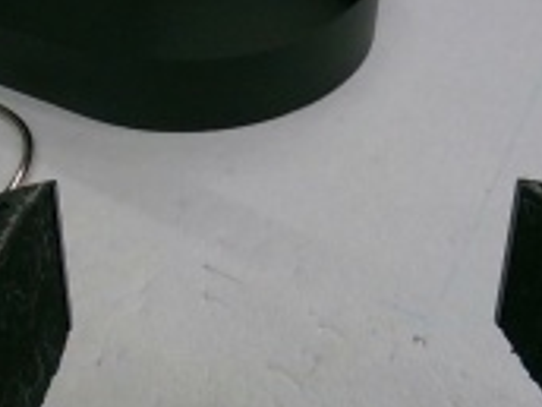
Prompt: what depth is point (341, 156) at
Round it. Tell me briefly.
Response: The depth is 24 centimeters.

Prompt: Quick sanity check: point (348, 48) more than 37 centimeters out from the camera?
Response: Nope

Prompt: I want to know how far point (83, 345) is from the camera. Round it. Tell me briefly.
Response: It's roughly 18 centimeters from the lens.

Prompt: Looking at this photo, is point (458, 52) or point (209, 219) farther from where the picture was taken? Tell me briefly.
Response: Point (458, 52) lies farther out.

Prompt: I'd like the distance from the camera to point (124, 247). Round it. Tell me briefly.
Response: I'd estimate 21 centimeters.

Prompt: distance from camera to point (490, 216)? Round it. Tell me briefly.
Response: Depth: 22 centimeters.

